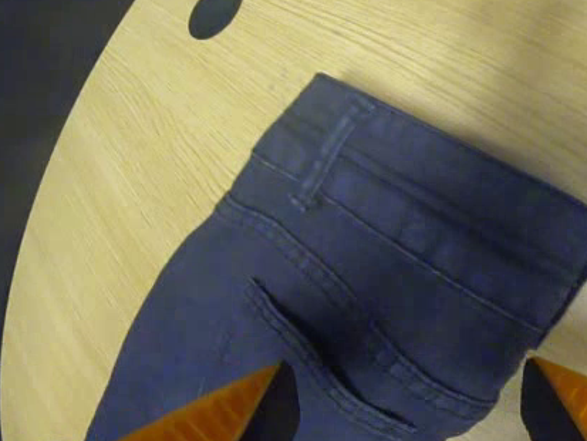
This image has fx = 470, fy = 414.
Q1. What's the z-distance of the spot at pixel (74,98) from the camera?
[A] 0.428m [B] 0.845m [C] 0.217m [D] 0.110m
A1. A

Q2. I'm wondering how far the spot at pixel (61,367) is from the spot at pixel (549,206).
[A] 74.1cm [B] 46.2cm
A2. B

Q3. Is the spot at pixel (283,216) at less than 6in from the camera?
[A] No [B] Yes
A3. A

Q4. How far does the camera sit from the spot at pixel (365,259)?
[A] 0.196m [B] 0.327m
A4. A

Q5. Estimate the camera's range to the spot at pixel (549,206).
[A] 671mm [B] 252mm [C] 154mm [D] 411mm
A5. C

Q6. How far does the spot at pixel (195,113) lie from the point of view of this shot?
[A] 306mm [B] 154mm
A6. A

